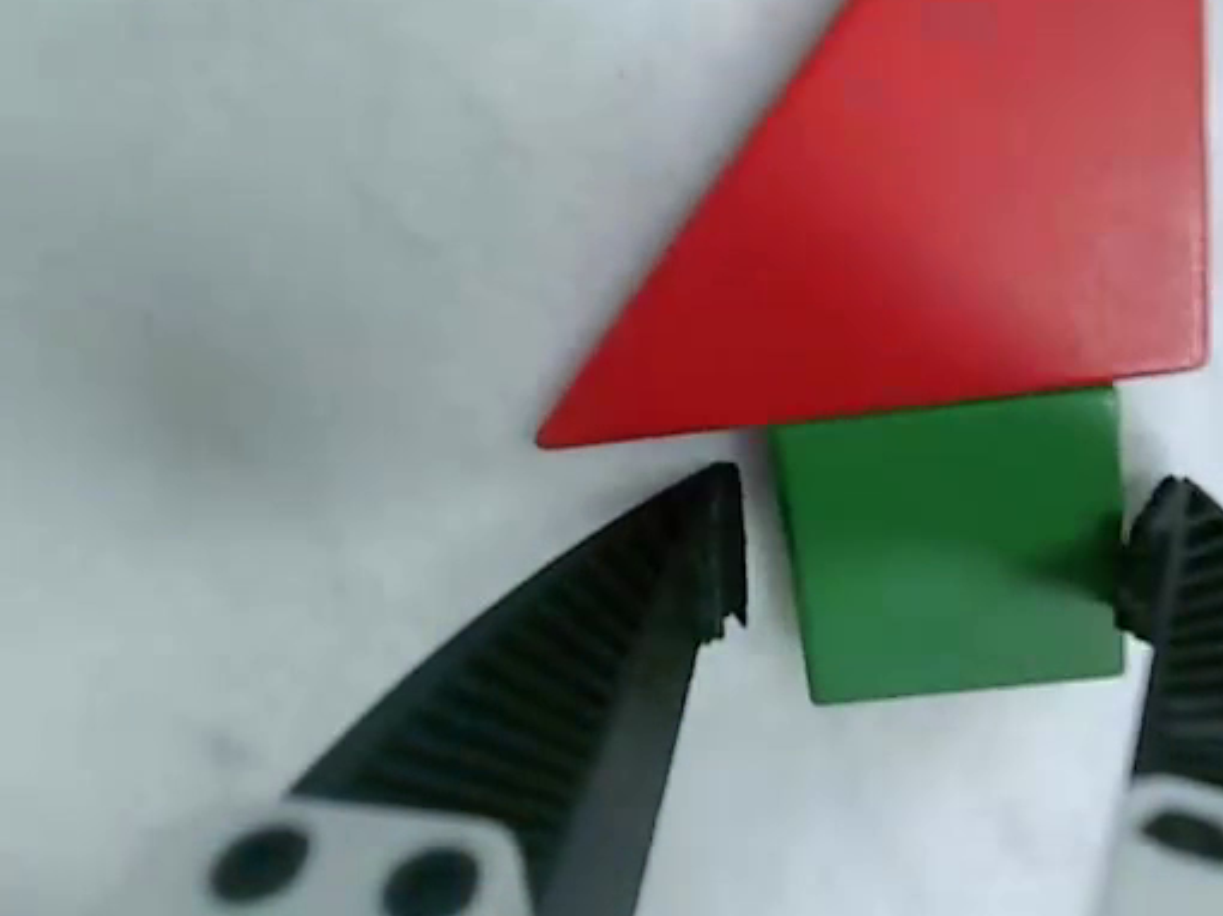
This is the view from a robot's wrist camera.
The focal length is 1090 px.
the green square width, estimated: 1.3 inches
